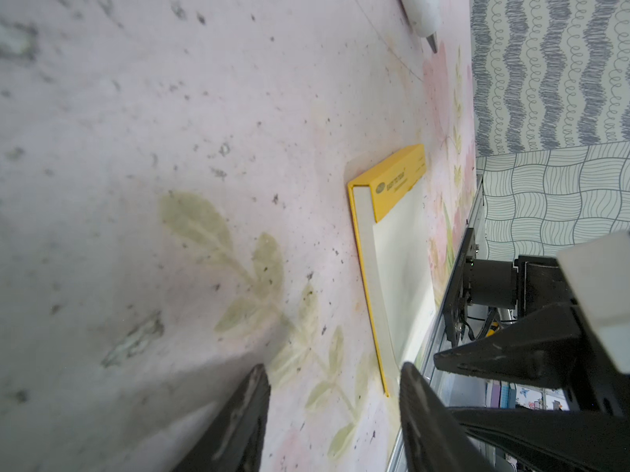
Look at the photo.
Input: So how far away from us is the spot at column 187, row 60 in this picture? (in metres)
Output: Around 0.075 m.
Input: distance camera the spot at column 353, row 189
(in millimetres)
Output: Around 137 mm.
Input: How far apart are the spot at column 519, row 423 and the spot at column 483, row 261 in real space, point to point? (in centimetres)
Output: Around 28.4 cm.
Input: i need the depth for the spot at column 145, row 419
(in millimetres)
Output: Around 72 mm.
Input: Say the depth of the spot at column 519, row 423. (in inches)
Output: Around 4.8 in.
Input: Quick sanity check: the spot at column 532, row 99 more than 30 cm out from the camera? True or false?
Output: True.
